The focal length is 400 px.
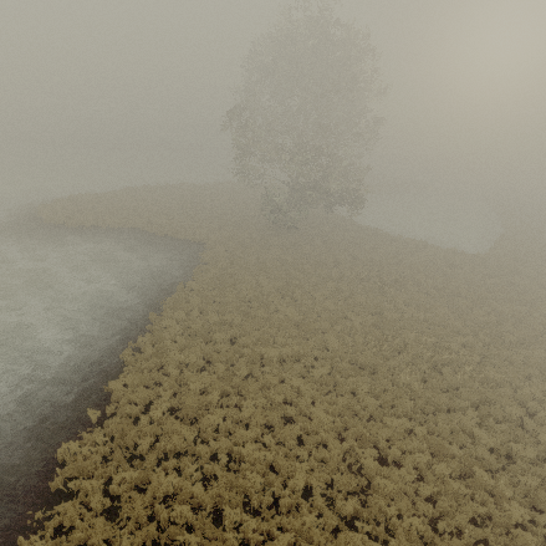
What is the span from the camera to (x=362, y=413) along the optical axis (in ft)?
50.9

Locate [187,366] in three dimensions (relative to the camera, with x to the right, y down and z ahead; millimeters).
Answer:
(-3755, 4024, 16753)

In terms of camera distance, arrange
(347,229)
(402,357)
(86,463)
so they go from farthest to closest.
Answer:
1. (347,229)
2. (402,357)
3. (86,463)

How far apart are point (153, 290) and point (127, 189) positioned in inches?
1032

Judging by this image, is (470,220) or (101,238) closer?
(101,238)

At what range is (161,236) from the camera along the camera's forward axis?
32252mm

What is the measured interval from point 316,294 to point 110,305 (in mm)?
11969

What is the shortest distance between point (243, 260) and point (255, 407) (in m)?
14.3

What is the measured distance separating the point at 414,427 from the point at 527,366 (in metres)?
8.57

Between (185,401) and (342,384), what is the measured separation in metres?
6.71

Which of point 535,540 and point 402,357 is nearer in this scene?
point 535,540

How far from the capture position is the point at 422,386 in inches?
675

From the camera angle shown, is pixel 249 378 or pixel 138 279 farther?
pixel 138 279

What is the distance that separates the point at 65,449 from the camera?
38.8ft

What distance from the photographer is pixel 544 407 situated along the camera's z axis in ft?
58.4

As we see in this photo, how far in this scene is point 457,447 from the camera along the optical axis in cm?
1441

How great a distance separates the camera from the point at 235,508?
36.3 ft

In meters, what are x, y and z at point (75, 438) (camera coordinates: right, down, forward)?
(-6.51, 5.43, 12.28)

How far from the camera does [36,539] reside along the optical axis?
28.5 ft

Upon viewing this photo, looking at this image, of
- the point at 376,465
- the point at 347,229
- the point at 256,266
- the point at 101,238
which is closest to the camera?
the point at 376,465

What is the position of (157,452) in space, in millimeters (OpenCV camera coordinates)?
(-3730, 5727, 12278)
